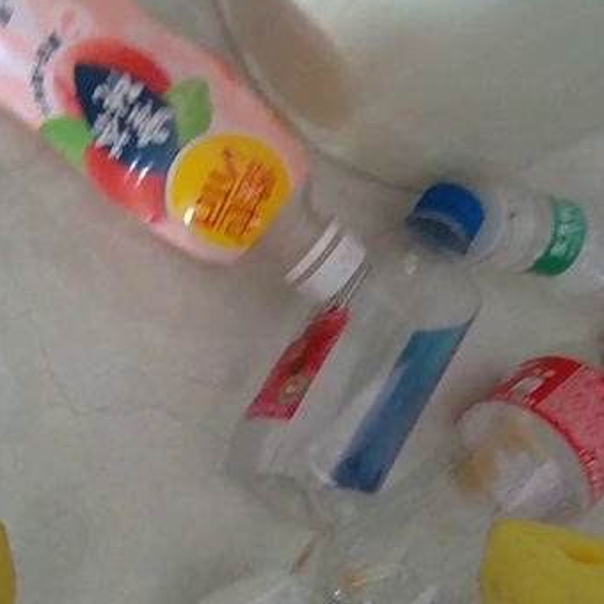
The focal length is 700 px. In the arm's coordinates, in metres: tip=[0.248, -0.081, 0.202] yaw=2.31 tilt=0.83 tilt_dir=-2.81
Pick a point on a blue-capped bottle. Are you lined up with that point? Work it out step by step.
Blue-capped bottle: at (336, 407)
Going straight down, the gripper lands at: (49, 523)
Offset right in the picture ≈ 0.096 m
Offset up in the picture ≈ 0.041 m
Picture right, in the arm's axes = (cos(yaw), sin(yaw)) = (cos(2.31), sin(2.31)) = (-0.674, 0.739)
Picture up, in the arm's axes = (-sin(yaw), cos(yaw)) = (-0.739, -0.674)
Move = offset right · picture right + offset up · picture up = 0.096 · (-0.674, 0.739) + 0.041 · (-0.739, -0.674) = (-0.095, 0.043) m
Goal = tip + move = (0.248, -0.081) + (-0.095, 0.043) = (0.153, -0.038) m
Distance to move = √((-0.095)² + 0.043²) = 0.104 m
Lined up (within 0.02 m)? 0.104 ≥ 0.02, so no
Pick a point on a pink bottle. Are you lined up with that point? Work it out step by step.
Pink bottle: at (6, 6)
Going straight down, the gripper lands at: (49, 523)
Offset right in the picture ≈ -0.034 m
Offset up in the picture ≈ 0.173 m
Picture right, in the arm's axes = (cos(yaw), sin(yaw)) = (cos(2.31), sin(2.31)) = (-0.674, 0.739)
Picture up, in the arm's axes = (-sin(yaw), cos(yaw)) = (-0.739, -0.674)
Move = offset right · picture right + offset up · picture up = -0.034 · (-0.674, 0.739) + 0.173 · (-0.739, -0.674) = (-0.105, -0.142) m
Goal = tip + move = (0.248, -0.081) + (-0.105, -0.142) = (0.143, -0.223) m
Distance to move = √((-0.105)² + (-0.142)²) = 0.177 m
Lined up (within 0.02 m)? 0.177 ≥ 0.02, so no
